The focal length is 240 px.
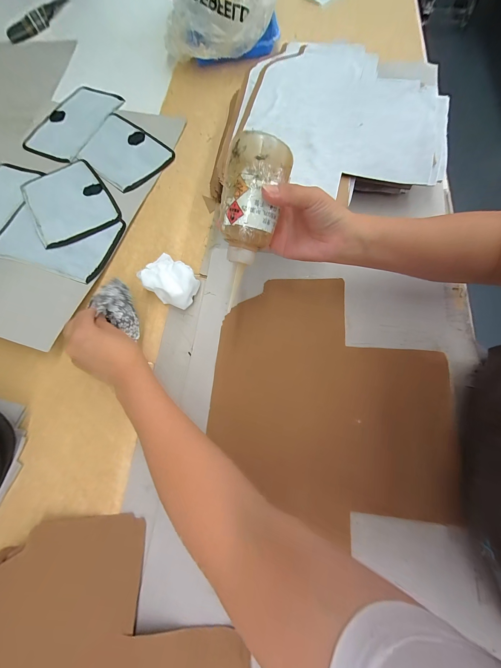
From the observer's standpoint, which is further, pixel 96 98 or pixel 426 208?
pixel 96 98

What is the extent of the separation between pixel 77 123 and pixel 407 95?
672 millimetres

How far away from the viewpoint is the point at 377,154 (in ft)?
1.24

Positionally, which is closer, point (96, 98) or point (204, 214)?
point (204, 214)

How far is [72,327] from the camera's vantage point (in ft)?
0.97

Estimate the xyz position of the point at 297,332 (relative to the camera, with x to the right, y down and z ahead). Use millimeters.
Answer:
(75, -2, 391)

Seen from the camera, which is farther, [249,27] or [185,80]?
[185,80]

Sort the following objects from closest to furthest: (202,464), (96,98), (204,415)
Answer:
(202,464) < (204,415) < (96,98)

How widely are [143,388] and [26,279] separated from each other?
12.29 inches

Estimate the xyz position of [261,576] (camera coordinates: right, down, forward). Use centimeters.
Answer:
(0.7, 16.1, 16.1)

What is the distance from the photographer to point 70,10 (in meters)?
0.68

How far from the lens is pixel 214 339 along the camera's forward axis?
38.2 centimetres

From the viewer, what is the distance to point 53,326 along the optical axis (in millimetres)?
375

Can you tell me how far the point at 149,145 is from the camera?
1.680ft

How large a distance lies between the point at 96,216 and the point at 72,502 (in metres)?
0.45

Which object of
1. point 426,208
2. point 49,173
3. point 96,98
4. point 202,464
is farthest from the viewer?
point 96,98

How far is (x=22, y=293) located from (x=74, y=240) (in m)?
0.12

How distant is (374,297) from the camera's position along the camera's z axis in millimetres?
377

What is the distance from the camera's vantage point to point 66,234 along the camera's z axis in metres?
0.42

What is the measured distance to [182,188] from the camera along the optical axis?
47.8 cm

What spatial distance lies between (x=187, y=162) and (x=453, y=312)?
55.1 centimetres

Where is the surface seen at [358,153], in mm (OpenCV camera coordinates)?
(170, -284, 382)

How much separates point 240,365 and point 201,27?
2.257 ft
